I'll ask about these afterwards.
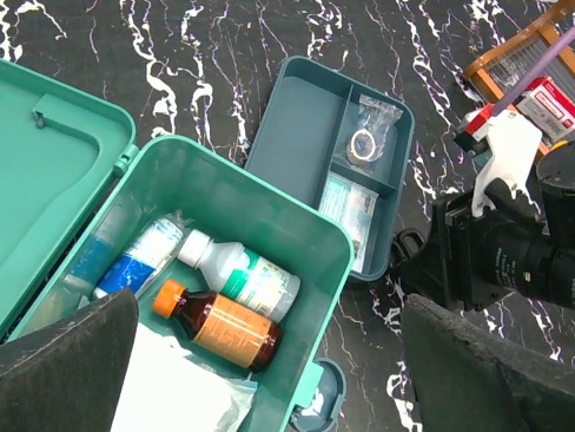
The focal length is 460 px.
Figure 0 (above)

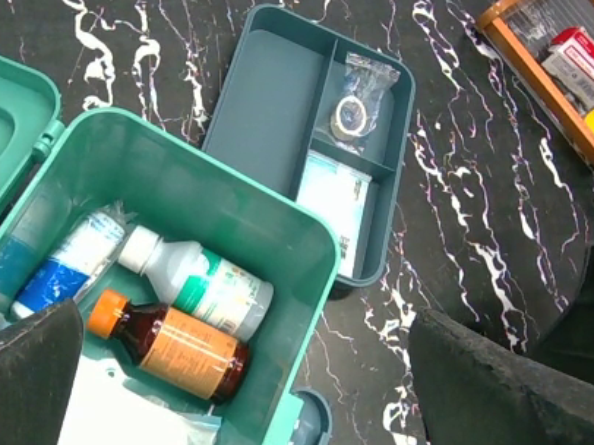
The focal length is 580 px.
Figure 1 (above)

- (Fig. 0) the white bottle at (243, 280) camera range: 36.3 cm
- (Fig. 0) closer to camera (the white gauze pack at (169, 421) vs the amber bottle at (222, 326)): The white gauze pack
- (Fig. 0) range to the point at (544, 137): 60.2 cm
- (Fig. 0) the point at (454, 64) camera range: 61.2 cm
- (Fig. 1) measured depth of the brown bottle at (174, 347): 33.7 cm
